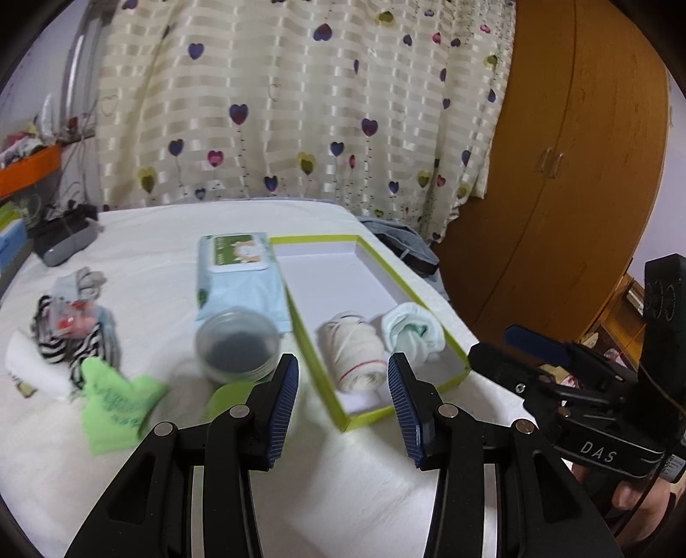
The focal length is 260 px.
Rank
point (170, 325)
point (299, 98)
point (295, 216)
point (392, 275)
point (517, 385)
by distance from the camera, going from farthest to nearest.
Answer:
point (299, 98)
point (295, 216)
point (392, 275)
point (170, 325)
point (517, 385)

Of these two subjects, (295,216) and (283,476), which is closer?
(283,476)

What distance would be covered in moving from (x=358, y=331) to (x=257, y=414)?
6.45 inches

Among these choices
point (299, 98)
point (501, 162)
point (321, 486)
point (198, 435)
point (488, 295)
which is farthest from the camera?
point (488, 295)

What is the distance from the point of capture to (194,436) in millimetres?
66

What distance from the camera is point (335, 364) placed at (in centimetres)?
21.7

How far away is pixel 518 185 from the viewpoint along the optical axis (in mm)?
759

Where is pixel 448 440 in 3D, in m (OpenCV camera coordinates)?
(0.032, 0.045, 0.066)

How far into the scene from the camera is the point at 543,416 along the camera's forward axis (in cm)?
8.4

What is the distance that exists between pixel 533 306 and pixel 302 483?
95.8 cm

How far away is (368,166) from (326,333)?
2.613 ft

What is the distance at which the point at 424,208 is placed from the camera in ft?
3.409

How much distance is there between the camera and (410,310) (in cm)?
27.6

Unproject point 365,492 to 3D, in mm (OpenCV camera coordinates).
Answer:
(18, 157, 163)

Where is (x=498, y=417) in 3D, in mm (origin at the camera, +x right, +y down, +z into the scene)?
(176, 142, 236)

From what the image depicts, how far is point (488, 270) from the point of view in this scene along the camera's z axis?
3.101ft

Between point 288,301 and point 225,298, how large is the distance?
0.075 m

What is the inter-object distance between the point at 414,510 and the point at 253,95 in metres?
0.831

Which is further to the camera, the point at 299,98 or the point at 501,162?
the point at 501,162

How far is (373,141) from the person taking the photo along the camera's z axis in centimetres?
80.4

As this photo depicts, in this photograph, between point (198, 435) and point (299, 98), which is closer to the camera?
point (198, 435)

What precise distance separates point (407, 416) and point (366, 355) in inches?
5.37

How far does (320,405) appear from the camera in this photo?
0.222 metres
